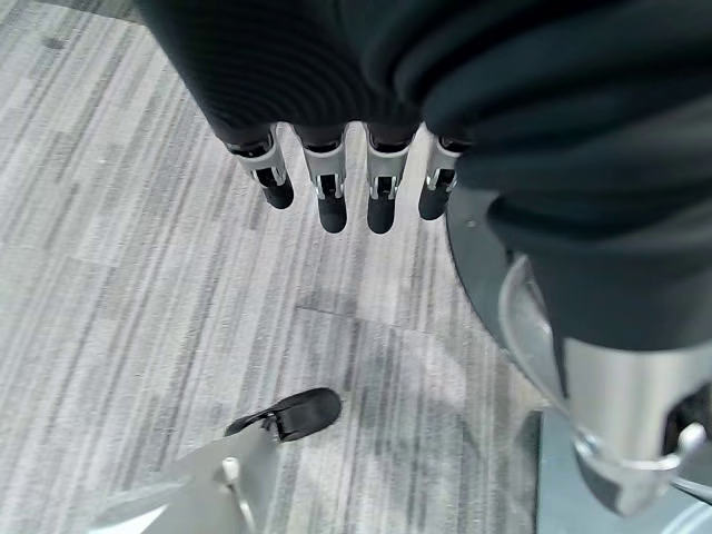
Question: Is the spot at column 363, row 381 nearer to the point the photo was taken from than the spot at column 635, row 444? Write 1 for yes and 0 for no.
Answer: 0

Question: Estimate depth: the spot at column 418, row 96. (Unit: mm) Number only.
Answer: 62

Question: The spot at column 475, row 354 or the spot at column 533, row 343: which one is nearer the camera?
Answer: spot at column 533, row 343

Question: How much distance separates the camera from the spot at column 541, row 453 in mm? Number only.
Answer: 538

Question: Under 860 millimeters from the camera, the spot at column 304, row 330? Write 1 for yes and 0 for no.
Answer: 1

